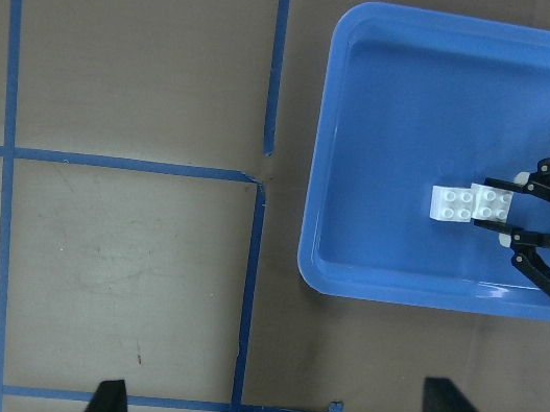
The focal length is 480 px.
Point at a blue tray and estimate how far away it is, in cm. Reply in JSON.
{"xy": [437, 98], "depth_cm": 46.6}
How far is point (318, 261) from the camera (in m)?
0.48
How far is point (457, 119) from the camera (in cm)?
47.0
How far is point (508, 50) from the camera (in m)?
0.45
